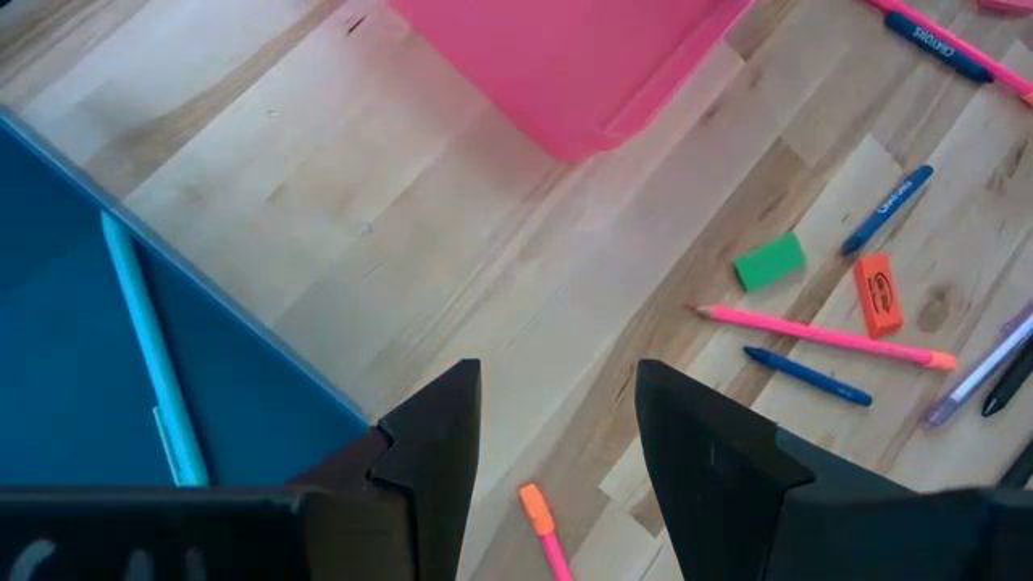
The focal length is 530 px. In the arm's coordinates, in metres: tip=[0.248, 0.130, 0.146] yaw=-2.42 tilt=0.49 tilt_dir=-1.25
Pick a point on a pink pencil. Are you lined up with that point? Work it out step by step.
Pink pencil: pixel (933, 360)
Spot straight below the gripper: (476, 365)
Offset right in the picture ≈ 0.282 m
Offset up in the picture ≈ 0.001 m
Picture right, in the arm's axes = (cos(yaw), sin(yaw)) = (cos(-2.42), sin(-2.42)) = (-0.751, -0.661)
Picture up, in the arm's axes = (-sin(yaw), cos(yaw)) = (0.661, -0.751)
Move = offset right * picture right + offset up * picture up = 0.282 * (-0.751, -0.661) + 0.001 * (0.661, -0.751) = (-0.211, -0.187) m
New position = tip + move = (0.248, 0.130) + (-0.211, -0.187) = (0.037, -0.057) m
Length of the move = sqrt((-0.211)^2 + (-0.187)^2) = 0.282 m
Lined up (within 0.02 m)? 0.282 >= 0.02, so no
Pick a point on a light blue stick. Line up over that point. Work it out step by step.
Light blue stick: pixel (178, 434)
Spot straight below the gripper: (476, 365)
Offset right in the picture ≈ -0.133 m
Offset up in the picture ≈ -0.030 m
Picture right, in the arm's axes = (cos(yaw), sin(yaw)) = (cos(-2.42), sin(-2.42)) = (-0.751, -0.661)
Picture up, in the arm's axes = (-sin(yaw), cos(yaw)) = (0.661, -0.751)
Move = offset right * picture right + offset up * picture up = -0.133 * (-0.751, -0.661) + (-0.030) * (0.661, -0.751) = (0.080, 0.110) m
New position = tip + move = (0.248, 0.130) + (0.080, 0.110) = (0.328, 0.240) m
Length of the move = sqrt(0.080^2 + 0.110^2) = 0.136 m
Lined up already (within 0.02 m)? 0.136 >= 0.02, so no
